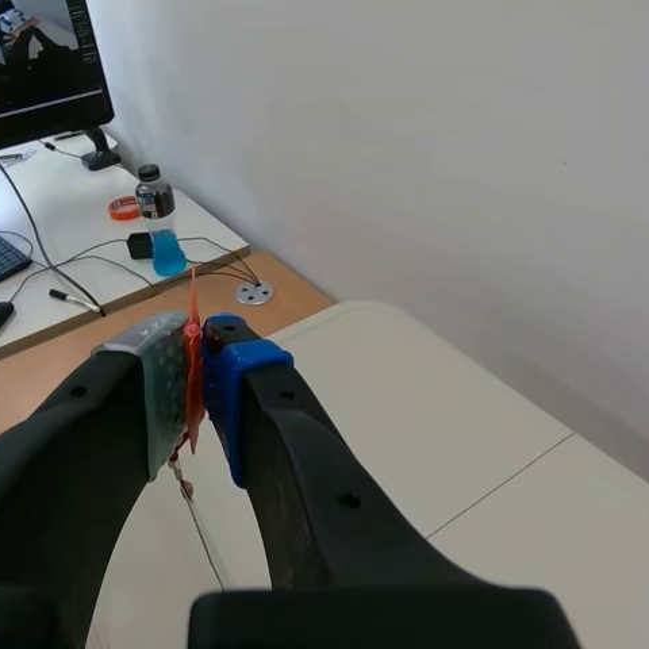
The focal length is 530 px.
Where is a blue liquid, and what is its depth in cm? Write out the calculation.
Pixel: (168, 257)
Opposite edges: (168, 230), (170, 276)
Size in pixels = sqrt((170 - 168)**2 + (276 - 230)**2) = 46 px
Real size ~ 9.5 cm
Distance = focal length * real size / size in pixels = 530 * 9.5 / 46 = 109.5 cm
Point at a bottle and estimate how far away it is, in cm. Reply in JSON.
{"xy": [156, 202], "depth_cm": 98.5}
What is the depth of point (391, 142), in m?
0.70
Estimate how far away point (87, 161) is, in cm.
156.5
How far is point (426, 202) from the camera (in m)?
0.69
